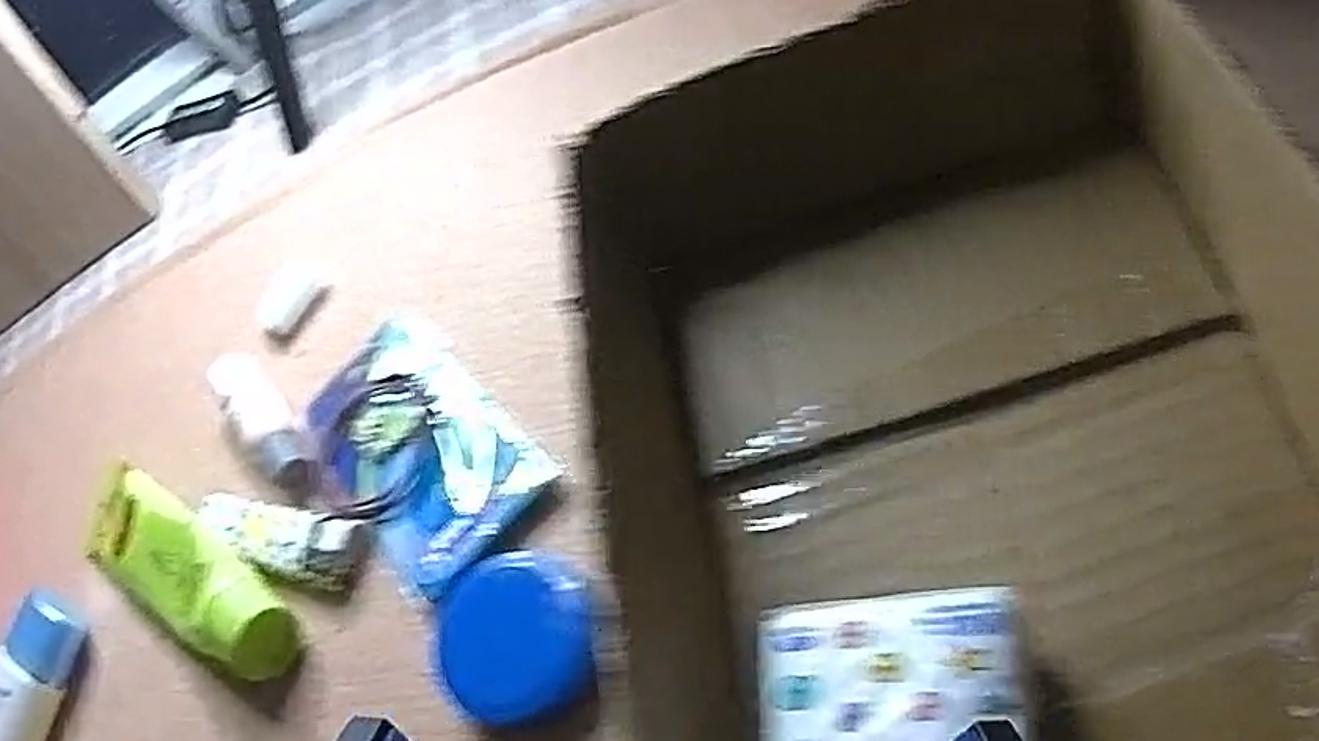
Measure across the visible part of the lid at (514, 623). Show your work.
Actual size ≈ 5.1 cm
Edge pixels: (514, 551), (514, 732)
Apparent size = 732 − 551 = 181 px
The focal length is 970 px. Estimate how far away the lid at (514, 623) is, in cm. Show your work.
Depth = focal length × actual size ÷ apparent size = 970 × 5.1 ÷ 181 = 27.3 cm
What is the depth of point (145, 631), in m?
0.342
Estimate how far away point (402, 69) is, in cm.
44.7
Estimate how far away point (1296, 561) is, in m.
0.197
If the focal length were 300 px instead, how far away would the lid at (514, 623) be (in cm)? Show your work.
Depth = focal length × actual size ÷ apparent size = 300 × 5.1 ÷ 181 = 8.5 cm
